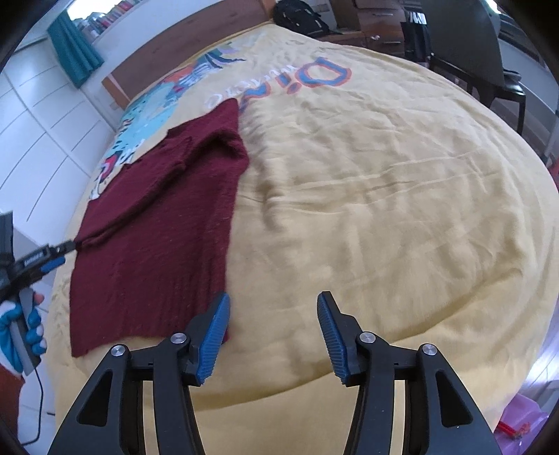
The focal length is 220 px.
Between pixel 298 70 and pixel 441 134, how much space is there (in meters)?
0.389

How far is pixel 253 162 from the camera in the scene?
0.265m

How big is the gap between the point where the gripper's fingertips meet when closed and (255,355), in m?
0.067

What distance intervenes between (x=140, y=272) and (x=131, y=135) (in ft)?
2.788

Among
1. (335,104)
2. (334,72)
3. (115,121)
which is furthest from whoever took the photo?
(115,121)

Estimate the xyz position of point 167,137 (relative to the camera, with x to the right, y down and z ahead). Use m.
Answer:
(-0.251, -0.237, 0.418)

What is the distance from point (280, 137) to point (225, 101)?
0.664 feet

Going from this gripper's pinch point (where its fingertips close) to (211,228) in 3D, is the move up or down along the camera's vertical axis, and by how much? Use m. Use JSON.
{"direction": "up", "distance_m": 0.046}

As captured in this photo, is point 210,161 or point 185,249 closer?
point 185,249

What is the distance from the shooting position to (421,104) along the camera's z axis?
0.740ft

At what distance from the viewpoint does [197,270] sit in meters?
0.209

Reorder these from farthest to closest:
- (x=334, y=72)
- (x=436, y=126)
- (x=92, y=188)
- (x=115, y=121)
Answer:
1. (x=115, y=121)
2. (x=92, y=188)
3. (x=334, y=72)
4. (x=436, y=126)

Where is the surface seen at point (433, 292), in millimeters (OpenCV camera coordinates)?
(122, 41, 132)

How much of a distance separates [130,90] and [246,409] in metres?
2.125

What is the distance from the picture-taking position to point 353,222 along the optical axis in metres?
0.184

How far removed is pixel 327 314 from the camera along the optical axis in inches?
3.68

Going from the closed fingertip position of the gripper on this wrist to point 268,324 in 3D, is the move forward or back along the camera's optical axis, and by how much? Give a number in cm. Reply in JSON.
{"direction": "forward", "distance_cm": 3.8}

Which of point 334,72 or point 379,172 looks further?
point 334,72

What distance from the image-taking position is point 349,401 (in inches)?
4.52

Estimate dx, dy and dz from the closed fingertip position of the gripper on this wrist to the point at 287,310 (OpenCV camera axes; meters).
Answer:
(0.008, 0.021, 0.039)

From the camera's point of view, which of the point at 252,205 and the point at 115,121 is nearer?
the point at 252,205

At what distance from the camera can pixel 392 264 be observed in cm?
15.5

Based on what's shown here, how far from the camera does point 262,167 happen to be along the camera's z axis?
24.9 cm

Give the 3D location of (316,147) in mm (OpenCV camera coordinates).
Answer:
(49, -109, 240)

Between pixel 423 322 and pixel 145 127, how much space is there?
1000 mm

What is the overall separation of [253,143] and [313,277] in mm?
212

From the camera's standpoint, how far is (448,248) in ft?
0.456
